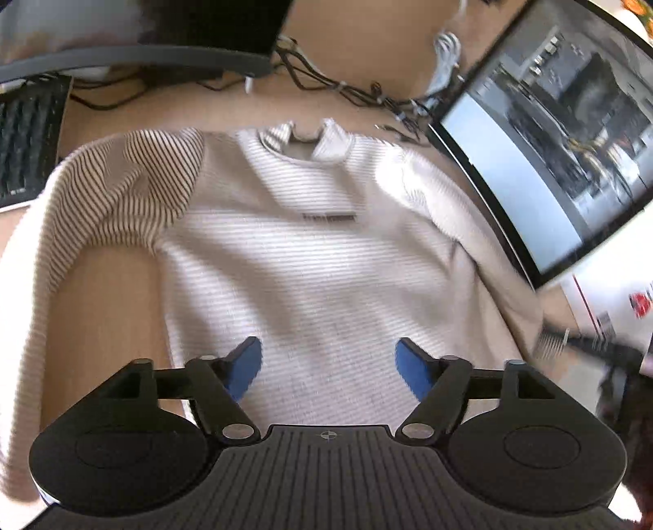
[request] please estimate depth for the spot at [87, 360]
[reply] 5.0 inches
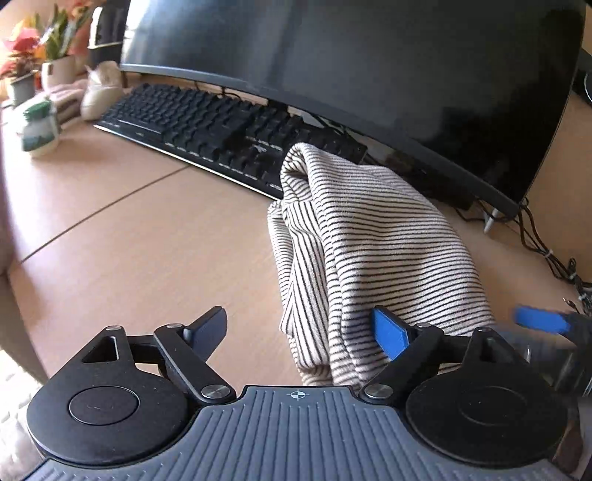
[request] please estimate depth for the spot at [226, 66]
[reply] 11.9 inches
